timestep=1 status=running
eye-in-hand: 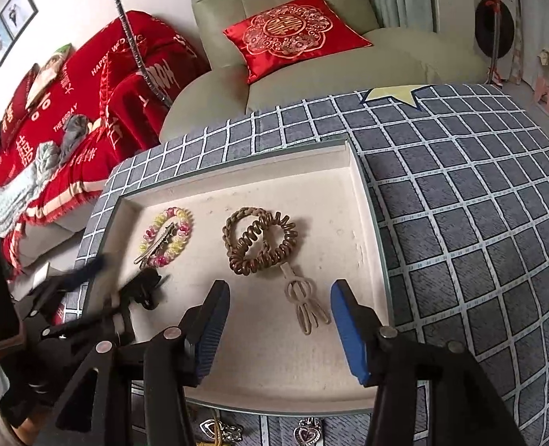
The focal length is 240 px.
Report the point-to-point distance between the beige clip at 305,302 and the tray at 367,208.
3.2 inches

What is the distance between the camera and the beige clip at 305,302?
6.6 inches

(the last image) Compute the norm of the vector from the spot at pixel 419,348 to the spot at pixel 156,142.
35.5 inches

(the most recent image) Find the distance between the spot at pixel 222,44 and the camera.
31.1 inches

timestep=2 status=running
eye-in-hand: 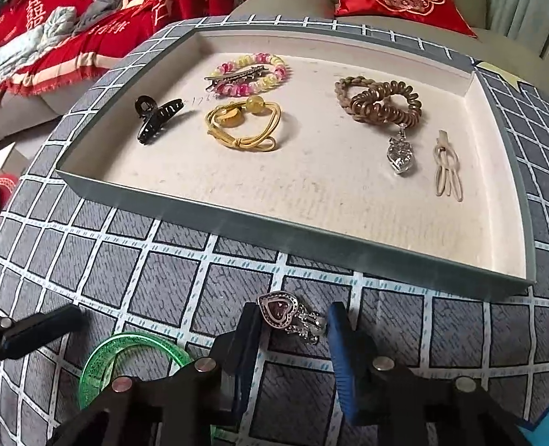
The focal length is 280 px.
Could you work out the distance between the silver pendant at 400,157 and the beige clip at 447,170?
1.5 inches

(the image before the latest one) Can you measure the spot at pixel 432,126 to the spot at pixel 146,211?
14.7 inches

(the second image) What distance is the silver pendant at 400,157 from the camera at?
6.3 inches

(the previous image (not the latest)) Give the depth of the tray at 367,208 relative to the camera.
6.6 inches

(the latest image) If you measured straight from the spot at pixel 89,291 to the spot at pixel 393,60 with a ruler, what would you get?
11.8 inches

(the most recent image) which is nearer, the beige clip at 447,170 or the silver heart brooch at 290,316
the silver heart brooch

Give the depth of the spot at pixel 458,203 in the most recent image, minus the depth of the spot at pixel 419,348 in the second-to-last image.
3.2 inches

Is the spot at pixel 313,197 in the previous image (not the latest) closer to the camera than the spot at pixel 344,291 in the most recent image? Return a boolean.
false

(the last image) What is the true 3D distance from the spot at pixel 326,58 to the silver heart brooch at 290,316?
9.3 inches

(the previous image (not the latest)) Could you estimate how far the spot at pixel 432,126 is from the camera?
9.0 inches

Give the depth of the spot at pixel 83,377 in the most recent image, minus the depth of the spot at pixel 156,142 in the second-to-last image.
-25.9 inches

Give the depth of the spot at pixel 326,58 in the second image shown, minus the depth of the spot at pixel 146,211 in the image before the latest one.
-2.1 inches

